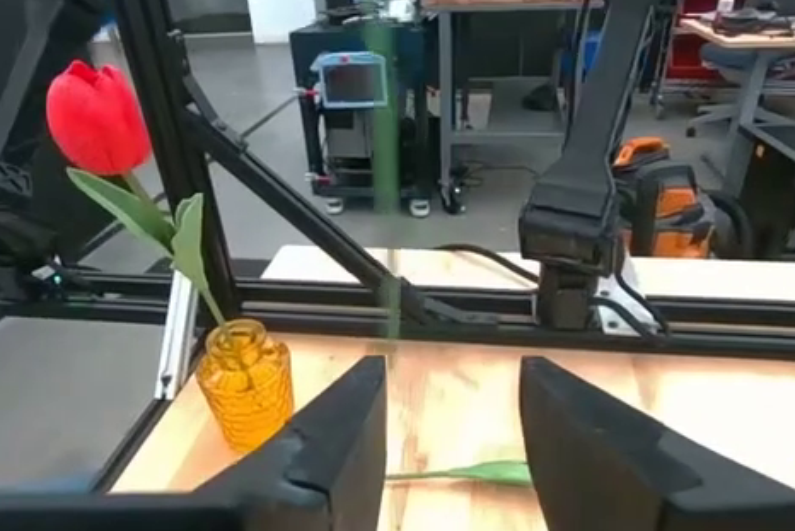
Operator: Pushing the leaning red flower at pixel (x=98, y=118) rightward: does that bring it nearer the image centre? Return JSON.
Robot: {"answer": "yes"}
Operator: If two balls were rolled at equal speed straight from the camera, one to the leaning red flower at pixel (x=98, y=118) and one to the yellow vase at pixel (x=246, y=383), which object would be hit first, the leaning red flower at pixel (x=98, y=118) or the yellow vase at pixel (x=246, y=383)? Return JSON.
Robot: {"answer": "the leaning red flower"}
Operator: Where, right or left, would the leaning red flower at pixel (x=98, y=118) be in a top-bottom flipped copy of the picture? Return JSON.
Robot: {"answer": "left"}
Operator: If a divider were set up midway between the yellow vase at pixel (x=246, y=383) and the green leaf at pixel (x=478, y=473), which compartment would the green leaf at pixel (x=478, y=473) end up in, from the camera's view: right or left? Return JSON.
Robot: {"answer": "right"}
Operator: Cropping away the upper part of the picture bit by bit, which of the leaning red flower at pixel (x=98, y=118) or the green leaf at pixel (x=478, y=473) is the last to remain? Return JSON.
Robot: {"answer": "the green leaf"}
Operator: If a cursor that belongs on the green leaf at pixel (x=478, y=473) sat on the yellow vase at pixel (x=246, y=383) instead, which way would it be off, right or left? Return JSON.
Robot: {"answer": "left"}
